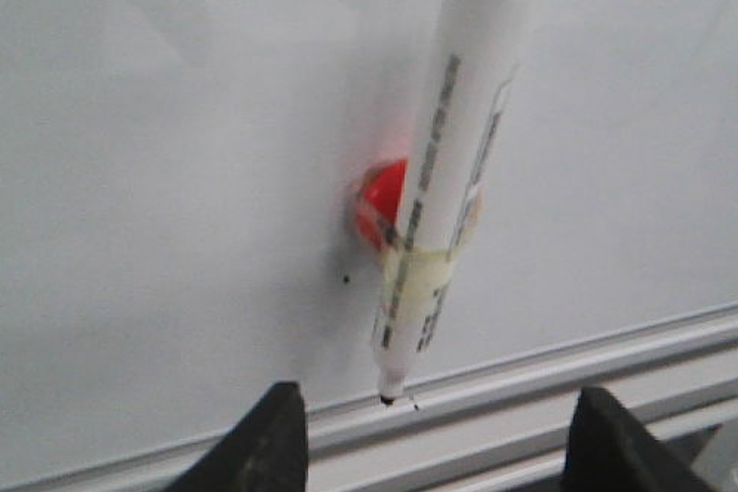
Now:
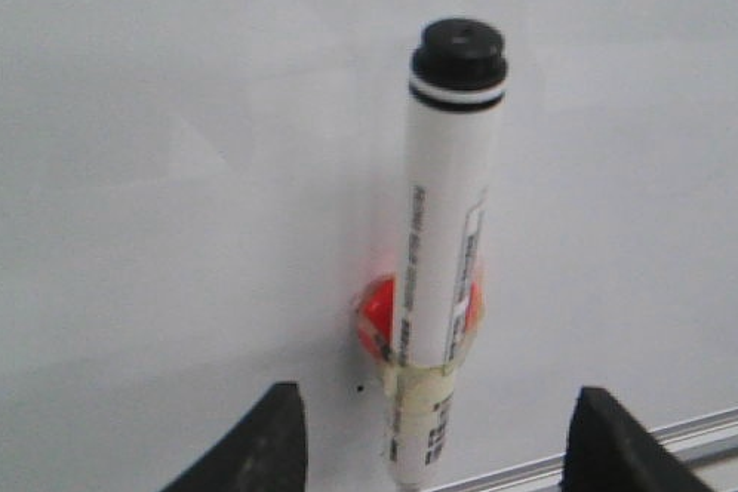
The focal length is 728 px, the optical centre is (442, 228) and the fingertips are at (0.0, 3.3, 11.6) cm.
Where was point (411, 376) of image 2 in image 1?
[416, 260]
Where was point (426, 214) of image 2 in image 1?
[457, 86]
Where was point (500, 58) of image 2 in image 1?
out of view
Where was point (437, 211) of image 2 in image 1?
[470, 83]
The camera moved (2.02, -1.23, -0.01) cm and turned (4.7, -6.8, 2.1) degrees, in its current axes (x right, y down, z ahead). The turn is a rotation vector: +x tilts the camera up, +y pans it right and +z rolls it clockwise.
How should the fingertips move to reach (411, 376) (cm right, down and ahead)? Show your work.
Match in image 1: (416, 260)
Lens distortion: small
Corrected for the turn = (416, 260) rotated by (-4.7, 6.8, -2.1) degrees = (505, 320)
Parallax in x = 505 − 411 = 94 px
Pixels from centre = 505 − 442 = 63 px
Depth = (focal length × move right − pixels from centre × move ahead) / parallax = (728 × 2.02 − 63 × (-0.01)) / 94 = (1470.56 − (-0.63)) / 94 = 1471.19 / 94 = 15.7 cm
Right of the camera = (x − centre x) × depth / focal length = (411 − 442) × 15.7 / 728 = -0.7 cm
Down from the camera = (y − centre y) × depth / focal length = (376 − 228) × 15.7 / 728 = 3.2 cm
Offset = (right, down, depth) − fingertips = (-0.7, 3.2, 15.7) − (0.0, 3.3, 11.6) = (-0.7, -0.1, 4.1) cm
Between the fingers? no
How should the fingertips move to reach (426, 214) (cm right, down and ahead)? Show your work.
Match in image 1: (457, 86)
Lens distortion: small
Corrected for the turn = (457, 86) rotated by (-4.7, 6.8, -2.1) degrees = (539, 144)
Parallax in x = 539 − 426 = 113 px
Pixels from centre = 539 − 442 = 97 px
Depth = (focal length × move right − pixels from centre × move ahead) / parallax = (728 × 2.02 − 97 × (-0.01)) / 113 = (1470.56 − (-0.97)) / 113 = 1471.53 / 113 = 13.0 cm
Right of the camera = (x − centre x) × depth / focal length = (426 − 442) × 13.0 / 728 = -0.3 cm
Down from the camera = (y − centre y) × depth / focal length = (214 − 228) × 13.0 / 728 = -0.2 cm
Offset = (right, down, depth) − fingertips = (-0.3, -0.2, 13.0) − (0.0, 3.3, 11.6) = (-0.3, -3.5, 1.4) cm
Between the fingers? no
